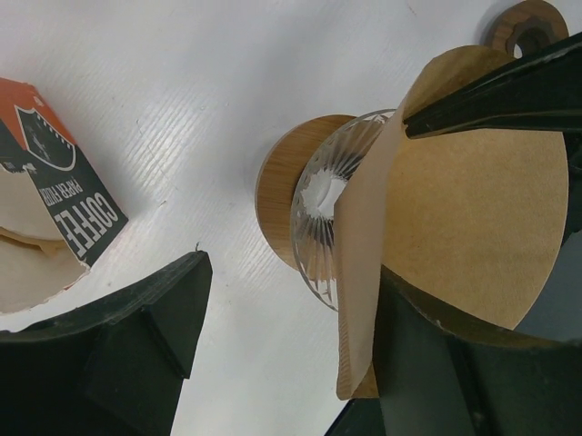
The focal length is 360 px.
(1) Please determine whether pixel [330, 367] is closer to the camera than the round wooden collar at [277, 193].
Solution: No
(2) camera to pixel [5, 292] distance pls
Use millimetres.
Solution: ~200 millimetres
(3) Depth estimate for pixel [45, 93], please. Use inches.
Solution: ~11.3 inches
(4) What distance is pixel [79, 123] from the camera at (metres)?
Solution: ~0.297 metres
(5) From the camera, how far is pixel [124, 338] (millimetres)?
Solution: ~77 millimetres
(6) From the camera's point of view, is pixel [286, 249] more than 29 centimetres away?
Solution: No
